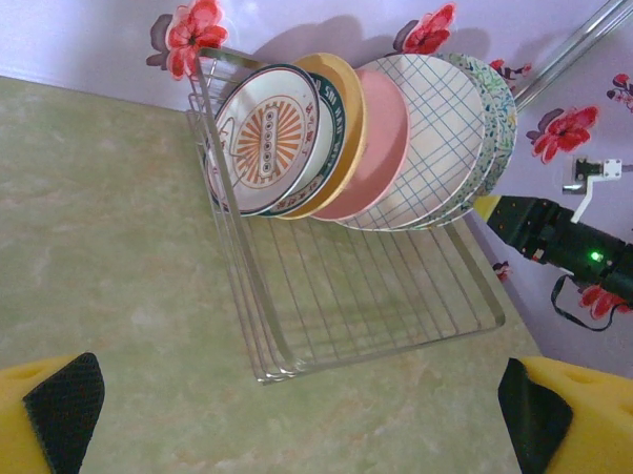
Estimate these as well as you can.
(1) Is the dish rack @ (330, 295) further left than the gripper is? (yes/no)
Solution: No
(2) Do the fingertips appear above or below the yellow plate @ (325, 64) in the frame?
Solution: The fingertips appear below the yellow plate @ (325, 64) in the frame.
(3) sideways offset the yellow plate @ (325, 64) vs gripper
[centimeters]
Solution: That's 2.3 cm to the right.
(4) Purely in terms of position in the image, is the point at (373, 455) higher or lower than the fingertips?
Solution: In the image, the point at (373, 455) appears lower than the fingertips.
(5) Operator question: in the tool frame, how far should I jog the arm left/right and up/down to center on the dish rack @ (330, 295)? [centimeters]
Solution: Move 3.5 cm to the right and 26.5 cm down.
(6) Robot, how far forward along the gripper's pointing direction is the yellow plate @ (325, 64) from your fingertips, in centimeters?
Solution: 43.1 cm more.
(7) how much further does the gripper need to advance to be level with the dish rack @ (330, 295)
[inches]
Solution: Around 13.5 in to go.
